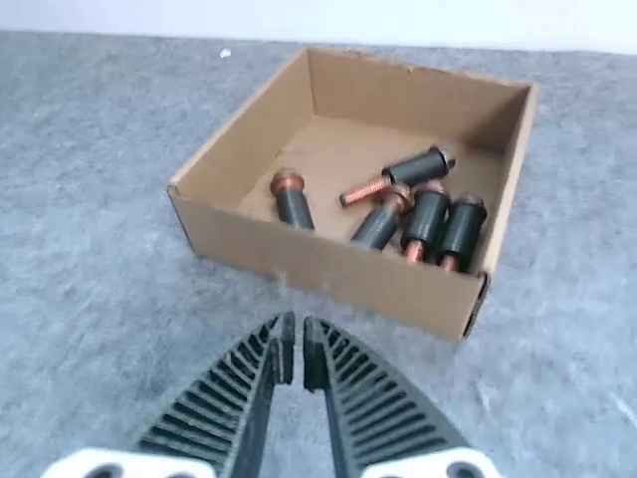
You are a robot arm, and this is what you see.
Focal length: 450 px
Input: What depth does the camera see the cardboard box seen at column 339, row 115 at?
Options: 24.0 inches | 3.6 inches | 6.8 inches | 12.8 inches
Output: 12.8 inches
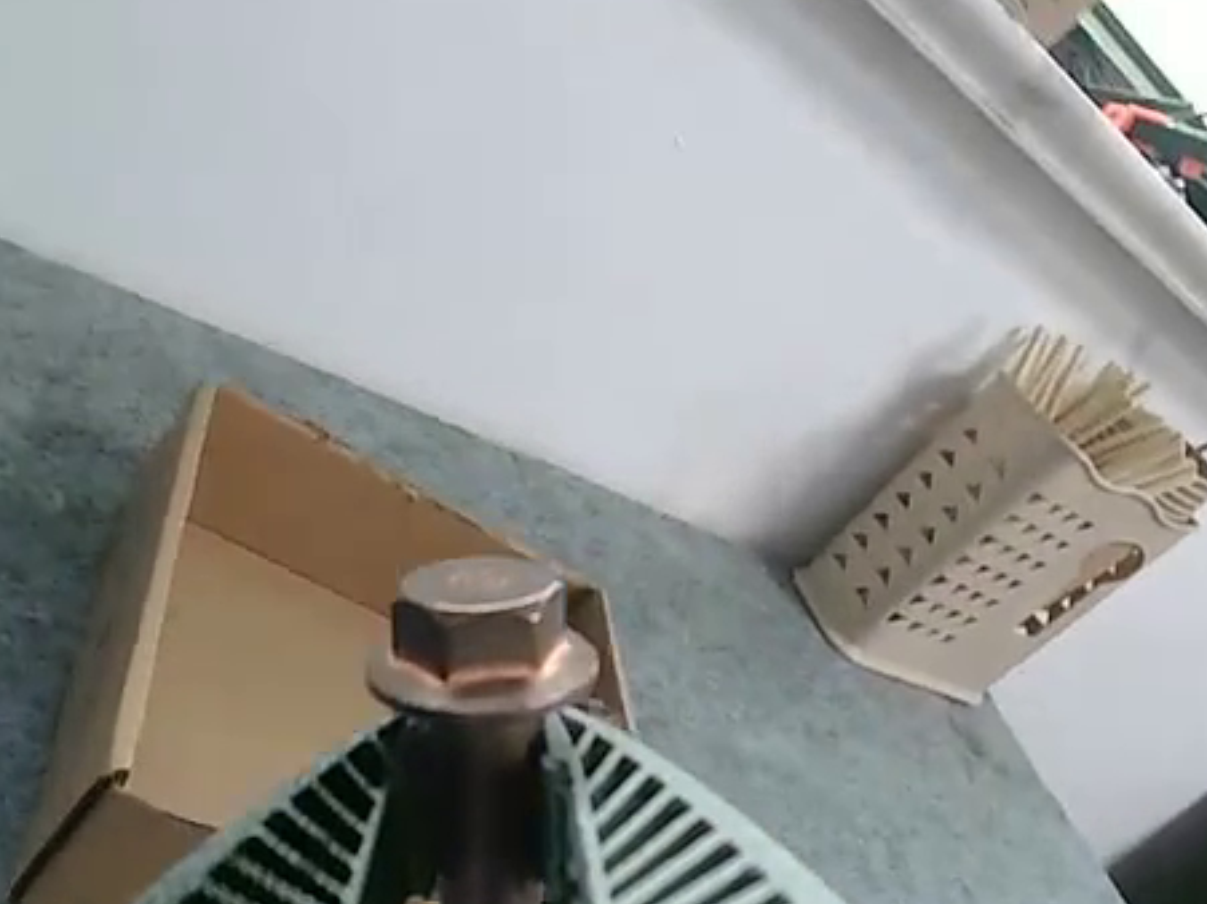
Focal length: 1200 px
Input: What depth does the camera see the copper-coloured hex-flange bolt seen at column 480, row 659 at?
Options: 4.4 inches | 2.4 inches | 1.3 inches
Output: 4.4 inches
